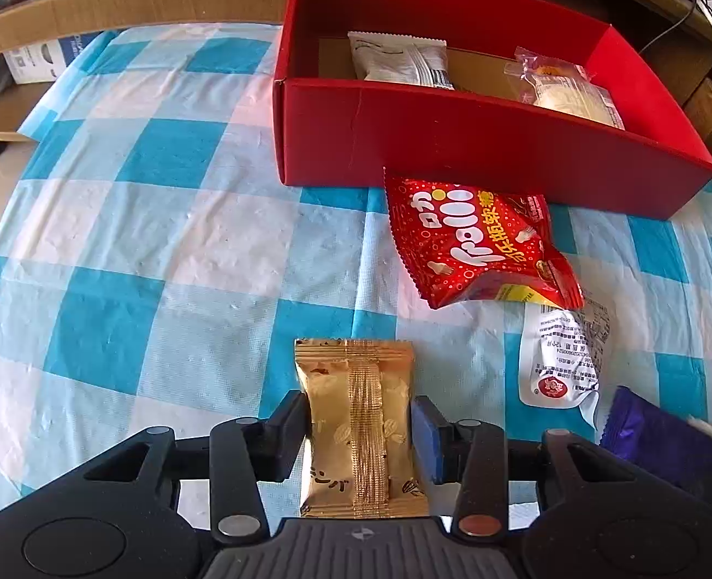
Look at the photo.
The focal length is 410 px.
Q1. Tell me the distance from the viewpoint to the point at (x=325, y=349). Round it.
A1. approx. 16cm

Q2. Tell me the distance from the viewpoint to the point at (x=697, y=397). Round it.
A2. approx. 19cm

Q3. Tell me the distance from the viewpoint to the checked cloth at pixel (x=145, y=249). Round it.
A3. approx. 19cm

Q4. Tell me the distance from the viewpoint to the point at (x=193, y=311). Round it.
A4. approx. 18cm

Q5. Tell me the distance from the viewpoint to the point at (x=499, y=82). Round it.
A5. approx. 29cm

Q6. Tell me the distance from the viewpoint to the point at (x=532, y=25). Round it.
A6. approx. 28cm

